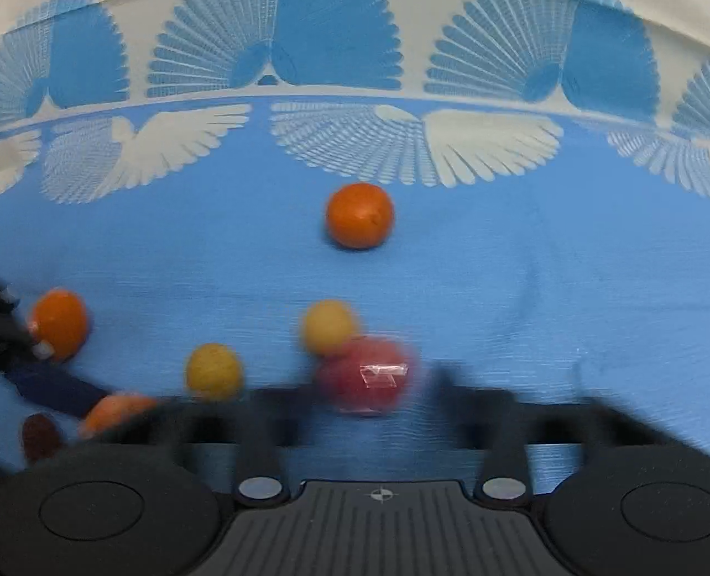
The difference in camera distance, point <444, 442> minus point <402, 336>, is -0.039 metres.
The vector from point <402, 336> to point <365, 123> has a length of 0.241 metres.
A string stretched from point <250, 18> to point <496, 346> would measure 0.390 metres.
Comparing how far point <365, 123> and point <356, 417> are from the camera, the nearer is point <356, 417>.
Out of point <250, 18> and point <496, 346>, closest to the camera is point <496, 346>.
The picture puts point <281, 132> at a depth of 0.352 metres.
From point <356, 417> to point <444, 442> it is 0.035 metres.
